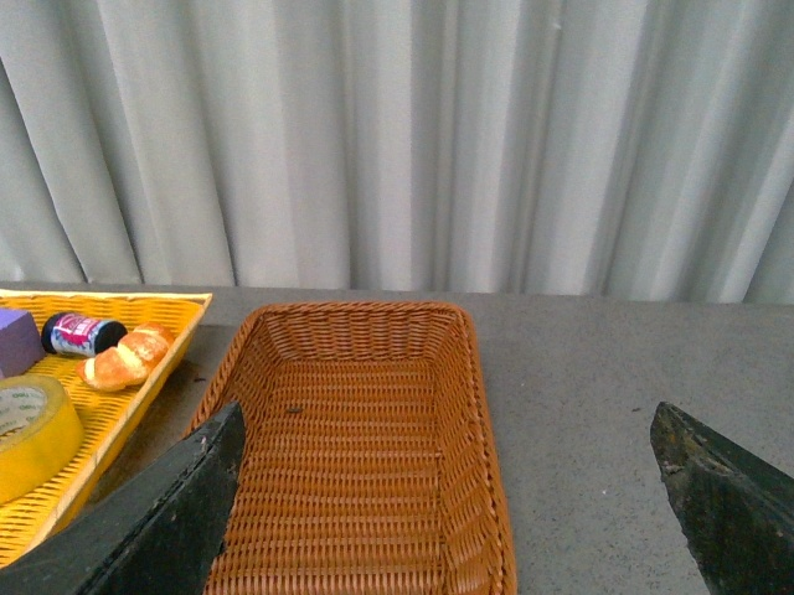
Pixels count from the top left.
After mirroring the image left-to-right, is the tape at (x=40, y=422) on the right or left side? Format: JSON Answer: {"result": "right"}
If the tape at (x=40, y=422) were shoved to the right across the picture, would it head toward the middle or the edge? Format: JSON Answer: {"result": "the middle"}
